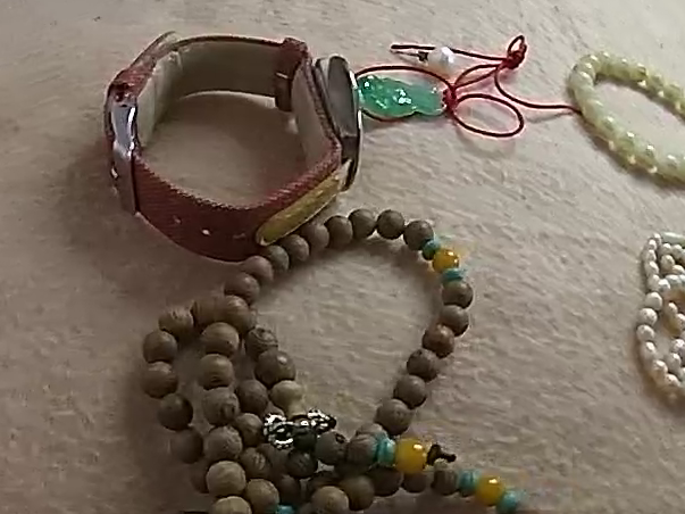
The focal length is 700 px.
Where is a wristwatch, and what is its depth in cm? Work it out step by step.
Pixel: (310, 91)
Opposite edges: (107, 142), (358, 155)
Apparent span = sqrt((358 - 107)**2 + (155 - 142)**2) = 251 px
Real span ~ 5.3 cm
Distance from the camera = focal length * real span / apparent span = 700 * 5.3 / 251 = 14.8 cm
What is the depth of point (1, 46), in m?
0.177
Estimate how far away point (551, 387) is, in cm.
14.1
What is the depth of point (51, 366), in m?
0.131
